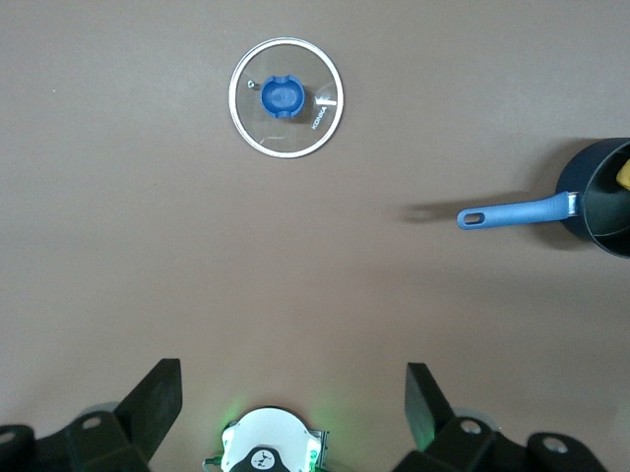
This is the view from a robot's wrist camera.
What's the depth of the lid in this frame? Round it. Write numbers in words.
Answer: fifty-three centimetres
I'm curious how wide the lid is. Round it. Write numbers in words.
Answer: seventeen centimetres
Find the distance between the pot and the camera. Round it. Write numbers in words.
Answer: fifty-nine centimetres
